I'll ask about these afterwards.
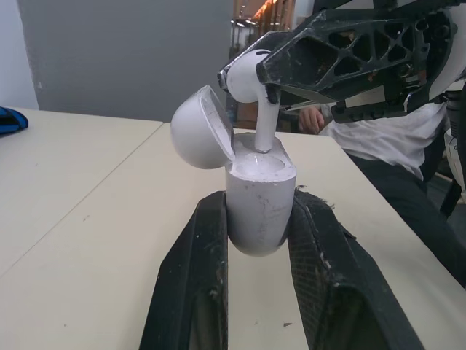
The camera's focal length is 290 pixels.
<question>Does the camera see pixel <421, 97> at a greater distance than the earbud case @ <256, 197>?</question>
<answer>Yep</answer>
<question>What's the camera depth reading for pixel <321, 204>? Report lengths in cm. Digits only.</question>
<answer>7.9</answer>
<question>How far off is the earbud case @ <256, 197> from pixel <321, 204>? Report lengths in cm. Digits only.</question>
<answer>1.8</answer>
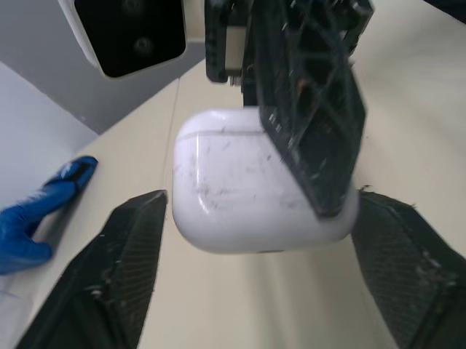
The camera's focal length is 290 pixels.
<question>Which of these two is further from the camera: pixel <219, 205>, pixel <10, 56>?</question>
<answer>pixel <10, 56></answer>
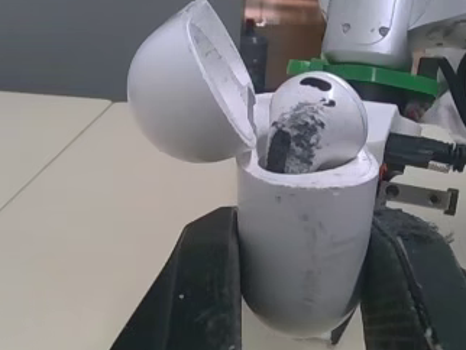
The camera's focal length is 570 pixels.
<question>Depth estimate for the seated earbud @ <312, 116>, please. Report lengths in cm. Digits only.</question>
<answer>7.8</answer>
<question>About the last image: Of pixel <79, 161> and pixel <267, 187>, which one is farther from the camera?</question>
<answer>pixel <79, 161></answer>
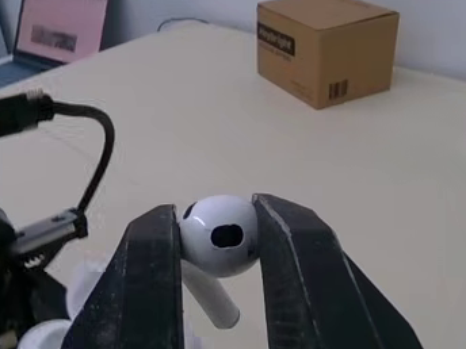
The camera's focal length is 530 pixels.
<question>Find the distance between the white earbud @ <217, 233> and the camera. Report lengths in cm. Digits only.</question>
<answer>9.7</answer>
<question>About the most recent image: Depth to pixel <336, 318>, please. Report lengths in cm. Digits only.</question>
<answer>6.7</answer>
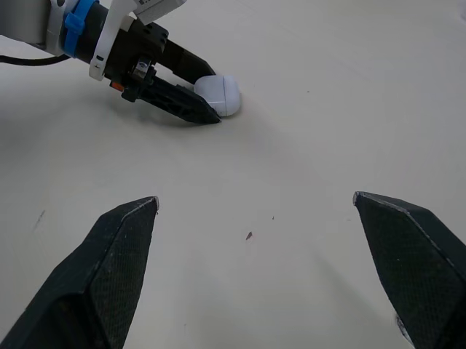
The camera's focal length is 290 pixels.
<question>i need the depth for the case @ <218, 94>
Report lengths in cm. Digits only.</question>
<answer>27.2</answer>
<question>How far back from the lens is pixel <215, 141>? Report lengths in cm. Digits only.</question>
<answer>25.9</answer>
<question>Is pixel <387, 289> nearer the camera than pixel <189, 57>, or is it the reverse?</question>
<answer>pixel <387, 289></answer>
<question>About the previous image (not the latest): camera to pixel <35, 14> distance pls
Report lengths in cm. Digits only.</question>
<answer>116.2</answer>
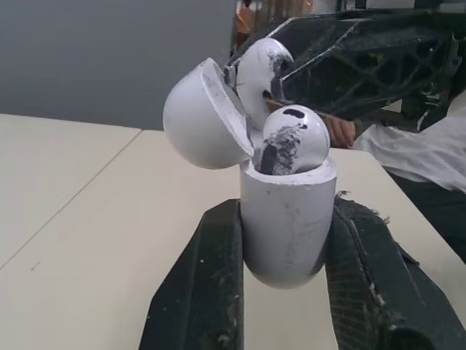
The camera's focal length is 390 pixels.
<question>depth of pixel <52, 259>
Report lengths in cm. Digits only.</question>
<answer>29.1</answer>
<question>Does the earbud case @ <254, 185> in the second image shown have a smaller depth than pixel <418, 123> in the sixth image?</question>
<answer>Yep</answer>
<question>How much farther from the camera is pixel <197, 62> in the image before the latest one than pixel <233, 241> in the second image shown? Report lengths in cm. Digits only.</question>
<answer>20.7</answer>
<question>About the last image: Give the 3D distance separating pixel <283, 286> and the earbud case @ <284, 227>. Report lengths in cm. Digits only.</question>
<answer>1.7</answer>
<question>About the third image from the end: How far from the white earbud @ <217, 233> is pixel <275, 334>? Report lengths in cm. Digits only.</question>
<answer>2.4</answer>
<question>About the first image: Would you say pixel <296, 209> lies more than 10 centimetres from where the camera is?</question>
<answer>Nope</answer>
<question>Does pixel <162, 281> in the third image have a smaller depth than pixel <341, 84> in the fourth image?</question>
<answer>Yep</answer>
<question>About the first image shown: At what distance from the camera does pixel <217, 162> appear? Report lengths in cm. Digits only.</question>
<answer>8.2</answer>
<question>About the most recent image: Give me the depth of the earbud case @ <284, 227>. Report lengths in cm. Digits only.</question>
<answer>7.7</answer>
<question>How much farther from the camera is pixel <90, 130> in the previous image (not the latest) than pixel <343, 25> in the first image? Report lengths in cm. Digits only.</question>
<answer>18.7</answer>
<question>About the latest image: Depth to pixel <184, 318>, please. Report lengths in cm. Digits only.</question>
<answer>6.1</answer>
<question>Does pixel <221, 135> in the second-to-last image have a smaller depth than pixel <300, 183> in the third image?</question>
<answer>Nope</answer>
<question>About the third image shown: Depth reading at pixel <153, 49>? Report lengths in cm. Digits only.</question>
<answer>7.4</answer>
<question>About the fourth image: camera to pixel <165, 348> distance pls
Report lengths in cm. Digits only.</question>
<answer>6.1</answer>
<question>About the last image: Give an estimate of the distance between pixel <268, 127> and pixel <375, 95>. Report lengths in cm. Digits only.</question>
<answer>5.0</answer>
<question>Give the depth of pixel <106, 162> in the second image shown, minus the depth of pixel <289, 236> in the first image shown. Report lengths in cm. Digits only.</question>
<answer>47.3</answer>
